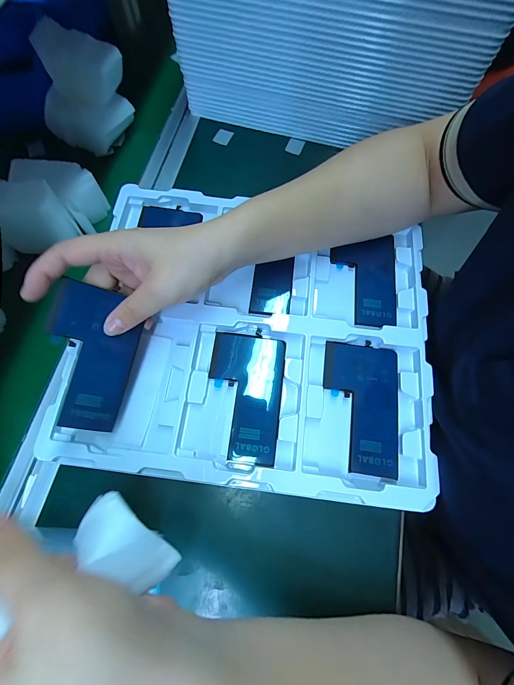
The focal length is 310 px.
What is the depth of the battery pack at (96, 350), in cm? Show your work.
Edge pixels: (105, 289), (67, 427)
True size ≈ 11.1 cm
Size in the image = sqrt((105 - 67)^2 + (427 - 289)^2) = 143 px
Depth = focal length * true size / size in the image = 310 * 11.1 / 143 = 24.1 cm
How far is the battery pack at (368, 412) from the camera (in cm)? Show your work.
Edge pixels: (361, 346), (360, 474)
True size ≈ 11.2 cm
Size in the image = sqrt((361 - 360)^2 + (474 - 346)^2) = 128 px
Depth = focal length * true size / size in the image = 310 * 11.2 / 128 = 27.1 cm
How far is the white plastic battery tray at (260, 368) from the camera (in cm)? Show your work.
Edge pixels: (41, 422), (438, 475)
True size ≈ 37.3 cm
Size in the image = sqrt((438 - 41)^2 + (475 - 422)^2) = 401 px
Depth = focal length * true size / size in the image = 310 * 37.3 / 401 = 28.8 cm
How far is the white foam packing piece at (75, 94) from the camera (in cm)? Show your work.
Edge pixels: (73, 29), (97, 156)
True size ≈ 14.9 cm
Size in the image = sqrt((97 - 73)^2 + (156 - 29)^2) = 129 px
Depth = focal length * true size / size in the image = 310 * 14.9 / 129 = 35.8 cm
